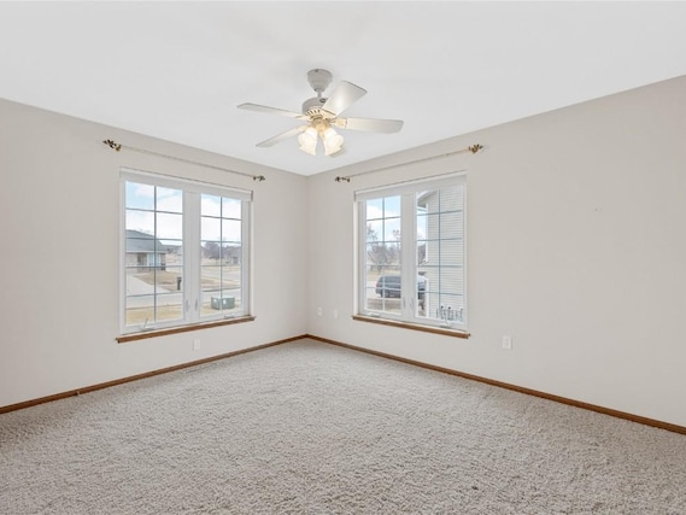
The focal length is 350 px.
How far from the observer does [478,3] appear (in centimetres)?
173

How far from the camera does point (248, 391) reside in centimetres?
318

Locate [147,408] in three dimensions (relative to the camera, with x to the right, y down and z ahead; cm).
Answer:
(-156, 120, 280)

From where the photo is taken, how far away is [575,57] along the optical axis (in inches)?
87.3

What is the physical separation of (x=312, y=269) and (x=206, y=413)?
269cm

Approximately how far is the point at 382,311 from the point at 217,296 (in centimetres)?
203

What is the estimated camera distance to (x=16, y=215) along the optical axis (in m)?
2.74

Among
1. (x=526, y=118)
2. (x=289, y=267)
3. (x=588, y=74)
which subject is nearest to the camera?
(x=588, y=74)

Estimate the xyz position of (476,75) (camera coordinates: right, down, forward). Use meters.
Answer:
(0.90, -1.23, 2.42)

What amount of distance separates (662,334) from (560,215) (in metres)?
1.10

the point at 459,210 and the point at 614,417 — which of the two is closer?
the point at 614,417

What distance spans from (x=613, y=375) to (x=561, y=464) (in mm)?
1061

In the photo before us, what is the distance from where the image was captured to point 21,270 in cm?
276

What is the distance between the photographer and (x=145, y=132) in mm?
3411

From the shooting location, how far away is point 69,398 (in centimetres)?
295

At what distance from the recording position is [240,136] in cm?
355

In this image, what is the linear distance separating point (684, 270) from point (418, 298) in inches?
86.9

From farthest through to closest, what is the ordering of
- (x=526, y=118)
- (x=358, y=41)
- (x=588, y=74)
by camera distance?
(x=526, y=118)
(x=588, y=74)
(x=358, y=41)

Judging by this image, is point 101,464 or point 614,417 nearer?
point 101,464

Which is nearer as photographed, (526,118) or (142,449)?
(142,449)

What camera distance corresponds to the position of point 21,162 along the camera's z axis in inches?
109

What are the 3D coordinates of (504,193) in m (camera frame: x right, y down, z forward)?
(1.49, -0.59, 3.32)

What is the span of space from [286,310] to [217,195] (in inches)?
70.2
